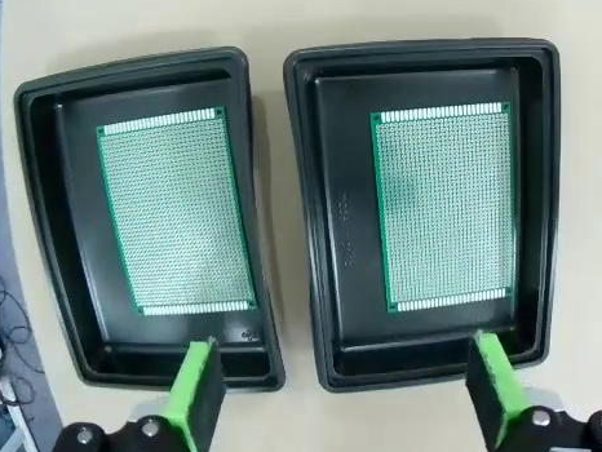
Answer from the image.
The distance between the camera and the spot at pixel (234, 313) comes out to 28.1 centimetres.
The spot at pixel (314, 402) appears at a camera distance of 30.2 centimetres.
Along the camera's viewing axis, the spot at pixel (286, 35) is 23.4 centimetres out.
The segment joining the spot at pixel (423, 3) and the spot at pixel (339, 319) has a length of 18.9 centimetres.
